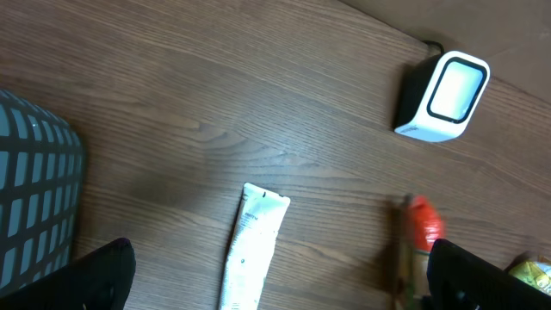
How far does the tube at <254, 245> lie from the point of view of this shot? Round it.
The tube at <254, 245> sits about 38 cm away.
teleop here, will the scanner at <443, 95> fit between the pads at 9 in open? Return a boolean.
true
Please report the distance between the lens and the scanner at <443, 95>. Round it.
It's about 39 cm away.
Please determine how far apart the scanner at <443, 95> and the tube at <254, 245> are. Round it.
Around 34 cm, point to point.
